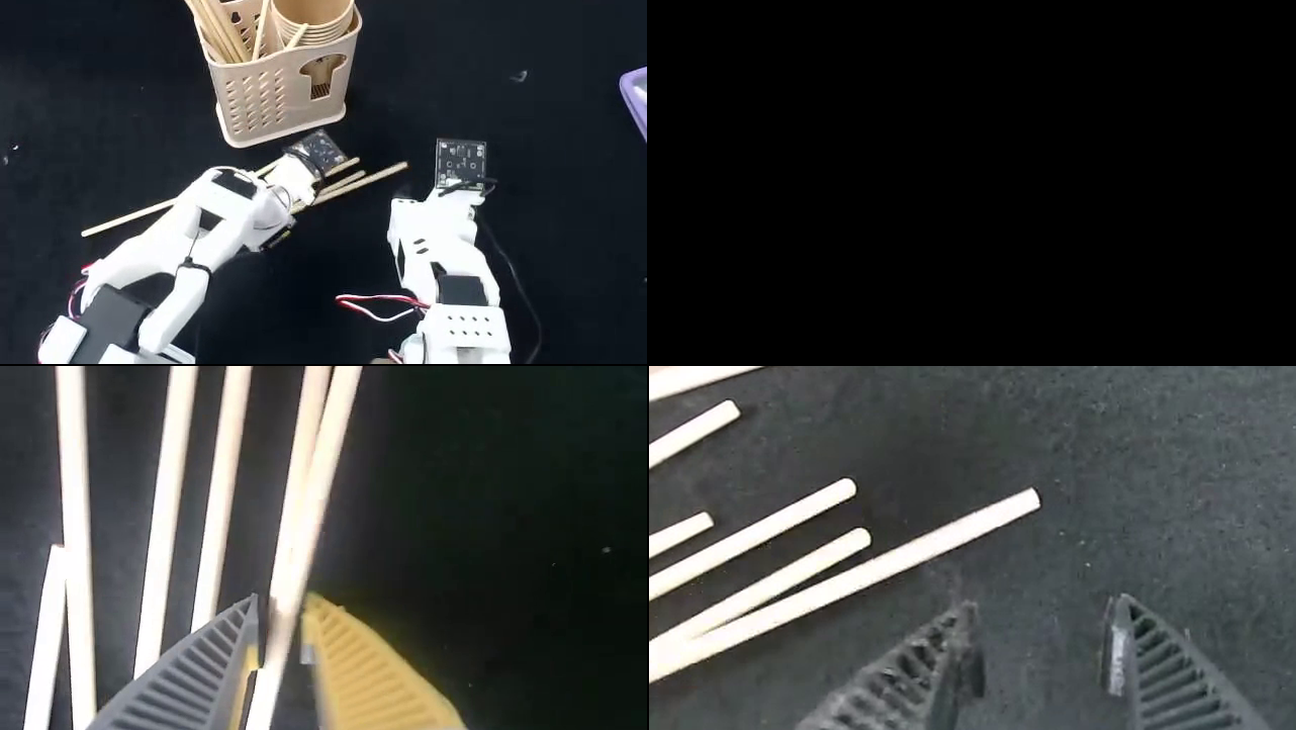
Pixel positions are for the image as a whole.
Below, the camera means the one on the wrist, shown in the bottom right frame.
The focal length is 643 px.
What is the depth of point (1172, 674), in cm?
11.1
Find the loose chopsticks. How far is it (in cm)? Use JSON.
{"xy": [797, 574], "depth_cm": 18.5}
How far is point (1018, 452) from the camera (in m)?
0.20
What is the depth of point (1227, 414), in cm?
19.8
